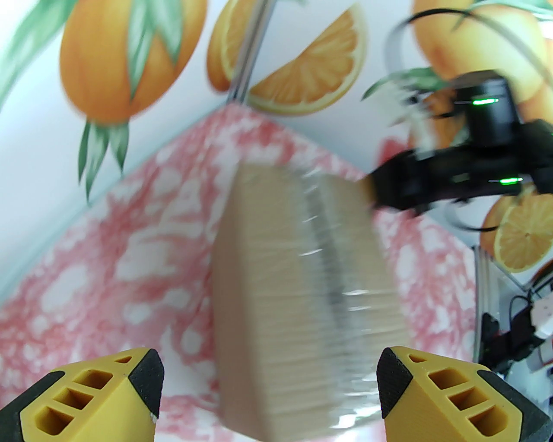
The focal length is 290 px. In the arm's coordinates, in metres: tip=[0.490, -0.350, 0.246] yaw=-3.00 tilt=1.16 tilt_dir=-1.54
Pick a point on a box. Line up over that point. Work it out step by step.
Box: at (306, 301)
Going straight down, the gripper lands at: (201, 396)
Error right in the image ≈ 0.057 m
Error up in the image ≈ 0.058 m
Image right, in the arm's axes = (cos(yaw), sin(yaw)) = (cos(-3.00), sin(-3.00)) = (-0.990, -0.141)
Image up, in the arm's axes = (-sin(yaw), cos(yaw)) = (0.141, -0.990)
Move = error right × image right + error up × image up = 0.057 × (-0.990, -0.141) + 0.058 × (0.141, -0.990) = (-0.048, -0.065) m
New position = tip + move = (0.490, -0.350) + (-0.048, -0.065) = (0.442, -0.415) m
Distance to move = √((-0.048)² + (-0.065)²) = 0.081 m
Lined up before moving (within 0.02 m)? 0.081 ≥ 0.02, so no
